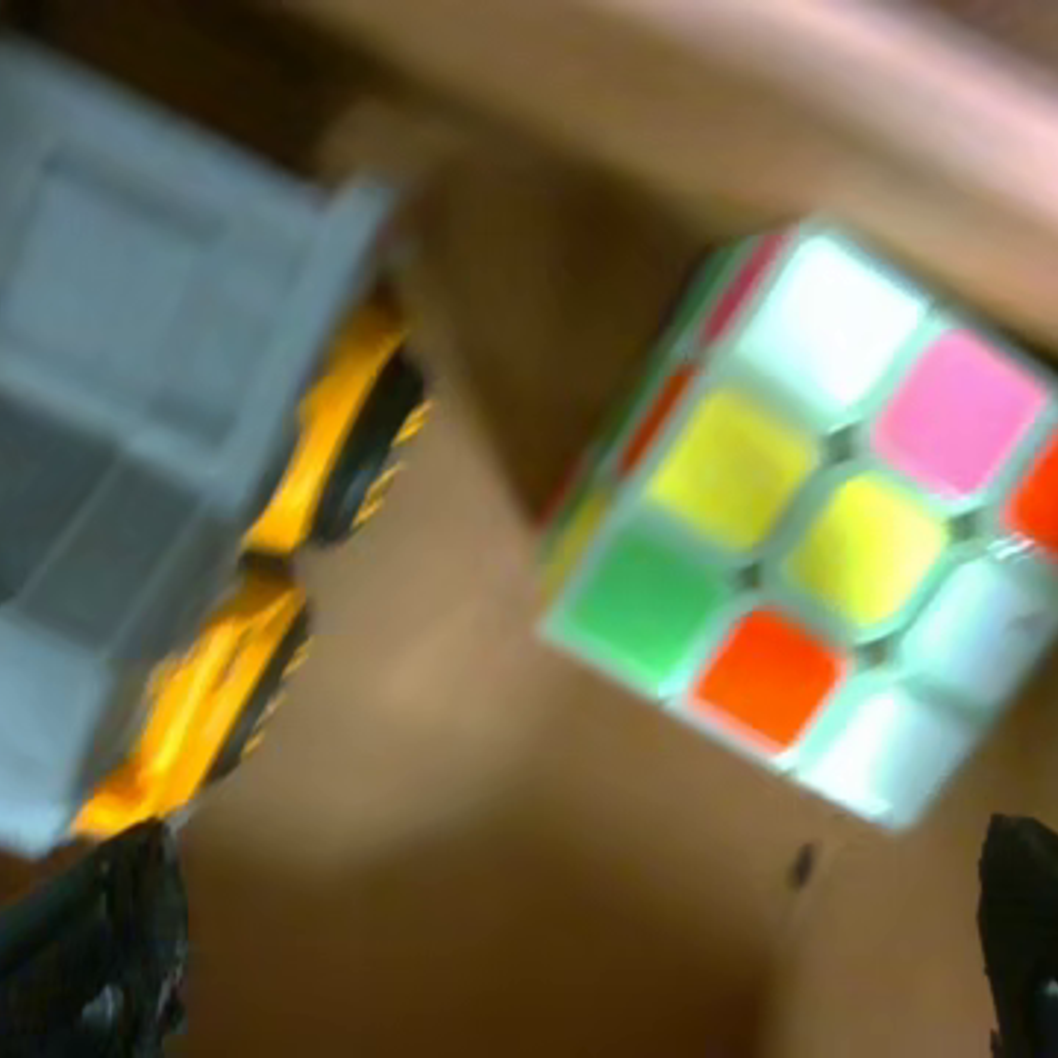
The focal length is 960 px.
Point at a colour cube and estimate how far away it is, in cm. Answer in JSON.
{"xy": [853, 509], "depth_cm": 11.6}
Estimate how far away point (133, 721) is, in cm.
11.1
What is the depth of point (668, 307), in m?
0.164
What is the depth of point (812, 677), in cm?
12.0
